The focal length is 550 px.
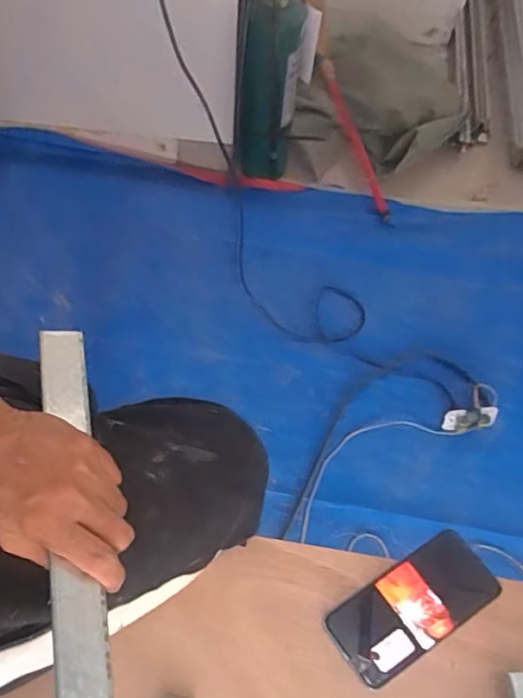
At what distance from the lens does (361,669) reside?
1.476 feet

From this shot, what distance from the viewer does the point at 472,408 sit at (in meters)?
1.295

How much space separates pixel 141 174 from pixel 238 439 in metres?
1.346

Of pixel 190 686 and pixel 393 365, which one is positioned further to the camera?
pixel 393 365

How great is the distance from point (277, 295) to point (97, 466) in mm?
1111

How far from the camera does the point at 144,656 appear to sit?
0.441 meters

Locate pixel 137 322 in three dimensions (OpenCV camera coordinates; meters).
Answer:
(-0.326, -0.061, 1.447)

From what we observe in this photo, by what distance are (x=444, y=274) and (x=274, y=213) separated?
1.523 feet

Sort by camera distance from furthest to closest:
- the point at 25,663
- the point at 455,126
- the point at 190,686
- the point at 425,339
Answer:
1. the point at 455,126
2. the point at 425,339
3. the point at 190,686
4. the point at 25,663

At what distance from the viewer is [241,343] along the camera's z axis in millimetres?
1395

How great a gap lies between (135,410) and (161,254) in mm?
1092

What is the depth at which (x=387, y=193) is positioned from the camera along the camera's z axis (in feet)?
5.521

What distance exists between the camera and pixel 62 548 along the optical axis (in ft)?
1.147

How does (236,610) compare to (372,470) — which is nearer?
(236,610)

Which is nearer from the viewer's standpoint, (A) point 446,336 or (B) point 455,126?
(A) point 446,336

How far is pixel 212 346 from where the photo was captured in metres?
1.398

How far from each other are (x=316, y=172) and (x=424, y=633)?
1350 millimetres

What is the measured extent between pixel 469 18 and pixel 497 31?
0.127m

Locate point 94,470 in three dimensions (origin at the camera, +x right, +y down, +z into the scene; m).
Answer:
(-0.122, 0.088, 0.385)

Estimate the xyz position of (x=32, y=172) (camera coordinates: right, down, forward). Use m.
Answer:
(-0.665, -0.494, 1.652)

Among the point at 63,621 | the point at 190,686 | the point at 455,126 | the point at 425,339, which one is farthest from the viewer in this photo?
the point at 455,126

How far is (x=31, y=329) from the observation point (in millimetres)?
1398

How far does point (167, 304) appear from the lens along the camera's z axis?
4.827ft
